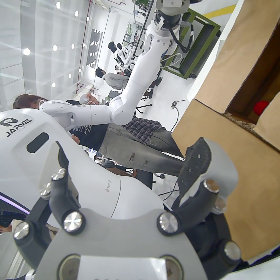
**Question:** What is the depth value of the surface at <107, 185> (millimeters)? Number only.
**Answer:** 373

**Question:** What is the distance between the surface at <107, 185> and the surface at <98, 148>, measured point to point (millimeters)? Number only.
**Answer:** 529

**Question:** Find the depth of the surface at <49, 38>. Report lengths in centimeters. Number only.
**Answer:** 350.1

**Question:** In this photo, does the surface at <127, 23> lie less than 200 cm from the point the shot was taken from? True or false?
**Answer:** false

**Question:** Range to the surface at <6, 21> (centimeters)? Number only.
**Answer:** 230.4

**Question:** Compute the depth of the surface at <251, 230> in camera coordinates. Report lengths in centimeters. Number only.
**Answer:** 15.1

